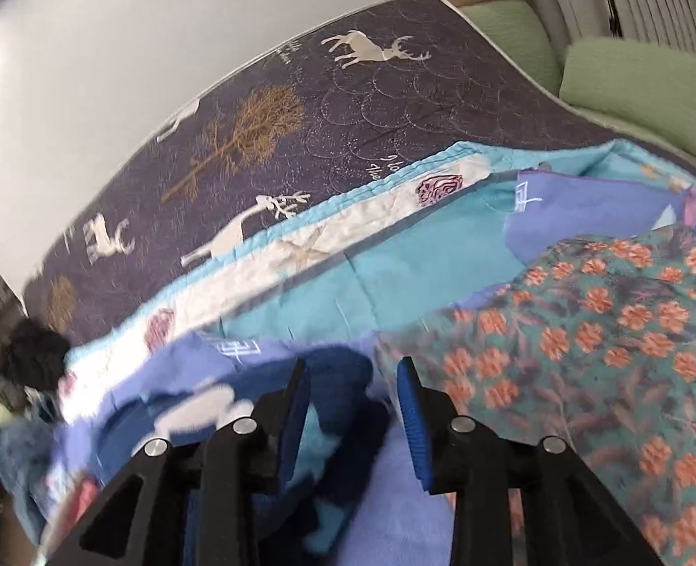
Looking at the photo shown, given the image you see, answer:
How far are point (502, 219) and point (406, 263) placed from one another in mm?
149

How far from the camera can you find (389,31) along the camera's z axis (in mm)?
649

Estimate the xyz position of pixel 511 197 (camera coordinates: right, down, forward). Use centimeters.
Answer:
(23.1, -12.2, 38.5)

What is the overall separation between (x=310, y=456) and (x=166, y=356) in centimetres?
39.7

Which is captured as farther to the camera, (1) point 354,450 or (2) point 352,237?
(2) point 352,237

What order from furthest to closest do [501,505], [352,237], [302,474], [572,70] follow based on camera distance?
[572,70]
[352,237]
[302,474]
[501,505]

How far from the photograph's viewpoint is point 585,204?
0.895 feet

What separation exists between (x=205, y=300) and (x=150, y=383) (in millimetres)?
177

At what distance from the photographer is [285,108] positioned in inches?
27.00

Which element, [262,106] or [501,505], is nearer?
[501,505]

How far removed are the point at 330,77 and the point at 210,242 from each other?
512mm

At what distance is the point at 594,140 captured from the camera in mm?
434

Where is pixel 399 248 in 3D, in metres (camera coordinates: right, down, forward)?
(0.074, -0.049, 0.437)

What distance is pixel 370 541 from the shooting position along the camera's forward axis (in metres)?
0.135

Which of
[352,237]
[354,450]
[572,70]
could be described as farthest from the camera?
[572,70]

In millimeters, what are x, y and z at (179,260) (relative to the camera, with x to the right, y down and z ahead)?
(-384, -52, 632)

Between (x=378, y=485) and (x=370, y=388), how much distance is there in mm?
75

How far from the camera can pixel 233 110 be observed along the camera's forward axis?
70.0cm

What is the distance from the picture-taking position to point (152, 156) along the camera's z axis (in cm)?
72.9

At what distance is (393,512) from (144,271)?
0.792 meters

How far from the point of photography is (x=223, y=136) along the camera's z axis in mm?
702

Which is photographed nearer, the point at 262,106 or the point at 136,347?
the point at 136,347

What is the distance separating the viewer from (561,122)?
1.692 feet
